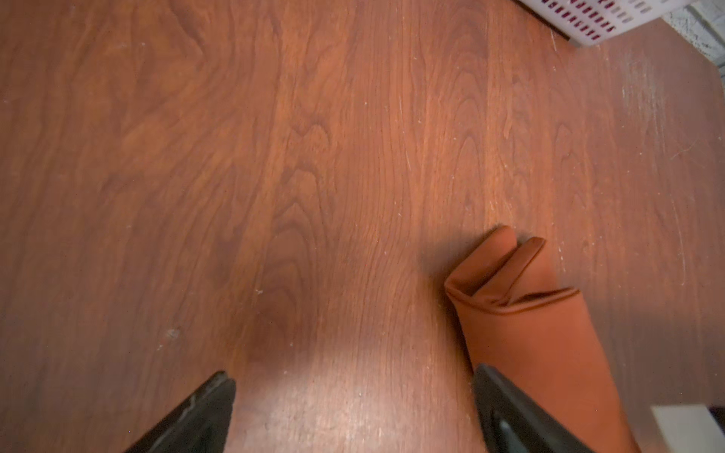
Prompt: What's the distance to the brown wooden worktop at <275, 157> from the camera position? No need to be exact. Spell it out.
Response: one hundred sixty-two millimetres

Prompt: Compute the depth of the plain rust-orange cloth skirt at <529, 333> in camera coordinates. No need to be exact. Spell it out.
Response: one hundred fifty-six millimetres

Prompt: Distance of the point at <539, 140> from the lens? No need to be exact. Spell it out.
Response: two hundred sixty millimetres

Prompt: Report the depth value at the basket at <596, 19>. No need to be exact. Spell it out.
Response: two hundred seventy-five millimetres

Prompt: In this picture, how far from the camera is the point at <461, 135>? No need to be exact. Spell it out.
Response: two hundred twenty-two millimetres

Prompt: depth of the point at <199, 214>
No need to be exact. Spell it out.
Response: one hundred forty-three millimetres

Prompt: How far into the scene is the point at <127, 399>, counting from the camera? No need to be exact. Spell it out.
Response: one hundred twenty-one millimetres

